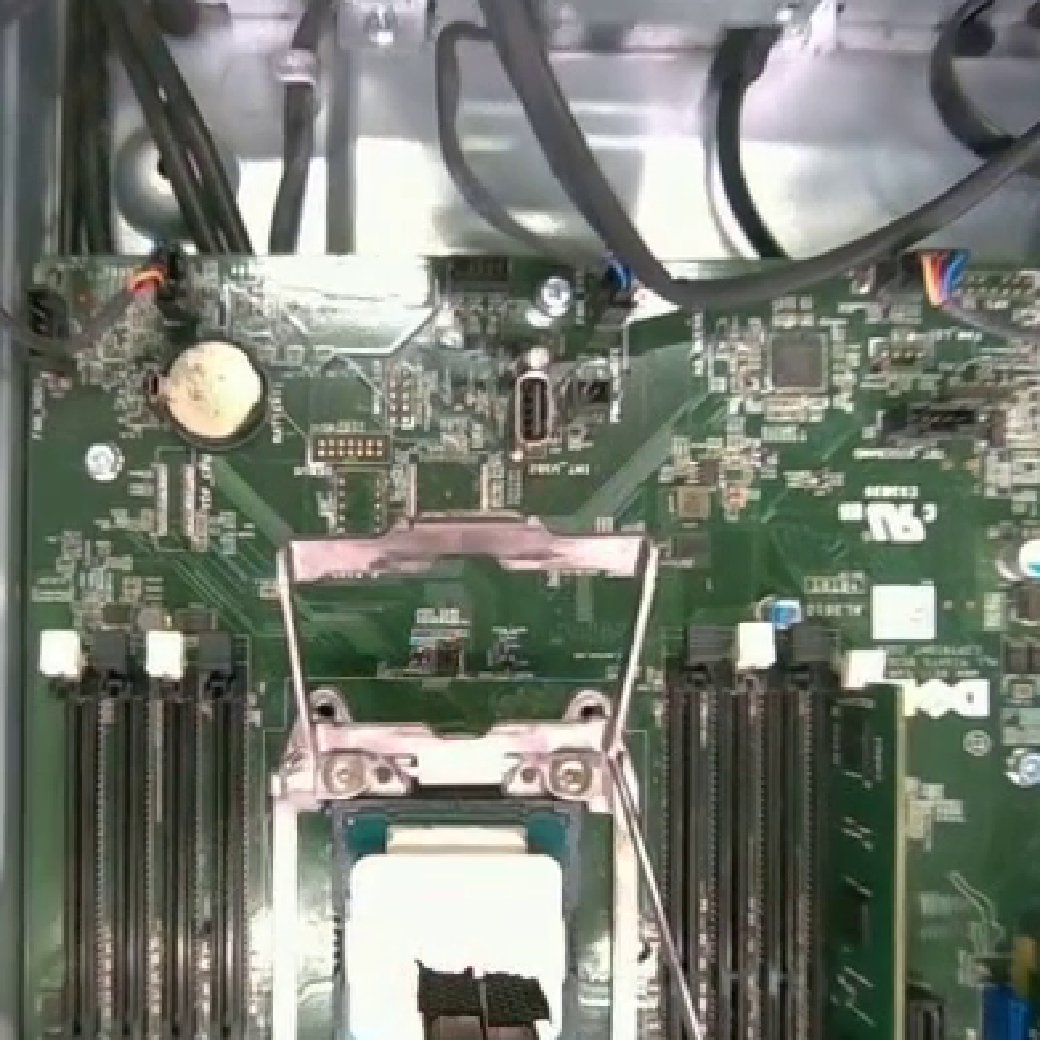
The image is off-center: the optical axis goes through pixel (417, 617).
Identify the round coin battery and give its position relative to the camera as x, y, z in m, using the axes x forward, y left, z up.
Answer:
(0.217, 0.044, 0.048)
